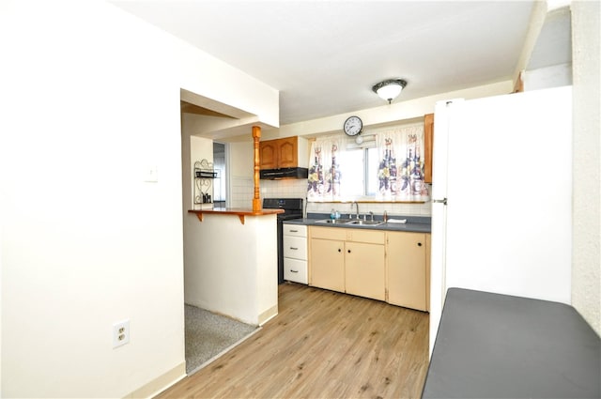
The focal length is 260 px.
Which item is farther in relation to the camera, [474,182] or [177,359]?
[177,359]

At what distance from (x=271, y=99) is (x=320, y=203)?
1824mm

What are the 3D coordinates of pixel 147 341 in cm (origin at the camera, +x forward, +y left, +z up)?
(162, 94, -87)

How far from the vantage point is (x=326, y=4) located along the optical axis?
4.83 ft

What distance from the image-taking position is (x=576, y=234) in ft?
3.15

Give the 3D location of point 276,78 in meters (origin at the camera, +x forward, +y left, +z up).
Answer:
(2.41, 0.22, 1.11)

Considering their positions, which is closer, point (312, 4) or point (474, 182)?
point (474, 182)

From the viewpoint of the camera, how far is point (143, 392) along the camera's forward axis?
1.57 meters

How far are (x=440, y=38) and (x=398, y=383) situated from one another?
233 centimetres

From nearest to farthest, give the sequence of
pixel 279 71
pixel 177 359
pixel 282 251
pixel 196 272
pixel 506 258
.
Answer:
pixel 506 258 → pixel 177 359 → pixel 279 71 → pixel 196 272 → pixel 282 251

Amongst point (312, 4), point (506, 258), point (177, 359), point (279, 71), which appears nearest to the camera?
point (506, 258)

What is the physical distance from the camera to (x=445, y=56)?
6.81ft

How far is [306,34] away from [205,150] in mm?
1831

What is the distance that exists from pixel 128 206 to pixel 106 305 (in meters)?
0.55

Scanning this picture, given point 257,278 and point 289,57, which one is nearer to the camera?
point 289,57

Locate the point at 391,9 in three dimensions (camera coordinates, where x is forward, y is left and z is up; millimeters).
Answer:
(1538, -529, 1107)

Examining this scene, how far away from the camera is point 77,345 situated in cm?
133

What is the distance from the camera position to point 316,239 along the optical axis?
11.0 feet

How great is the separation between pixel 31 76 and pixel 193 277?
87.7 inches

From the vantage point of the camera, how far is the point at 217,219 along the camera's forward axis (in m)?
2.69

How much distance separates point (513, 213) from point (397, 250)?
1.77 meters

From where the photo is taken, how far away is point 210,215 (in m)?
2.75

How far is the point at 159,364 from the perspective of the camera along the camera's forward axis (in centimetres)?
165
